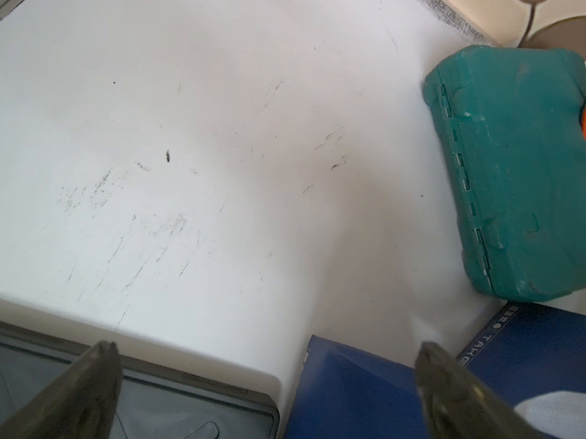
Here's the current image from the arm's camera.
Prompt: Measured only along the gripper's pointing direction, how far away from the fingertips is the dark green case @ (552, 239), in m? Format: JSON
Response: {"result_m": 0.170}

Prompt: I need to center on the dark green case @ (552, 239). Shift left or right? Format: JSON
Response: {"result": "right"}

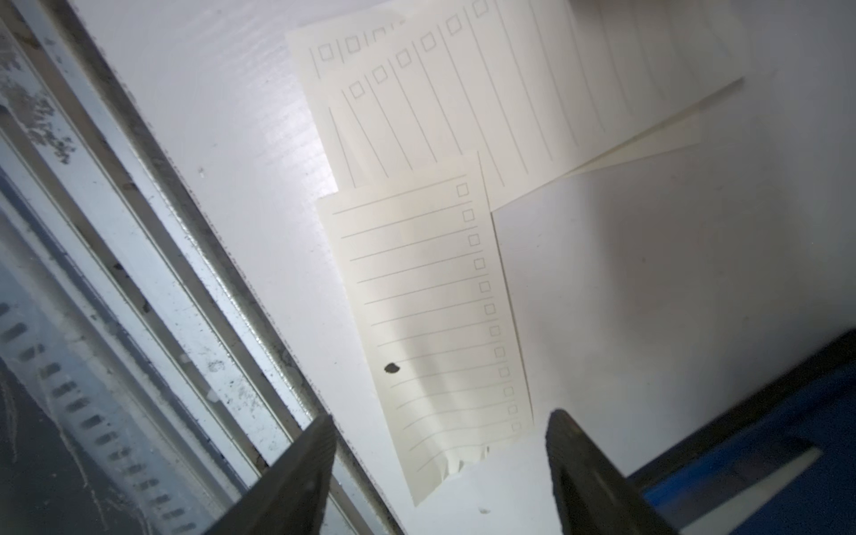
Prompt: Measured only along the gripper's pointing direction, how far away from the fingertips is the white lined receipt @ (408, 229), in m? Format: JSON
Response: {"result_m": 0.058}

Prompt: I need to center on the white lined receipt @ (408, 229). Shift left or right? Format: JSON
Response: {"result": "left"}

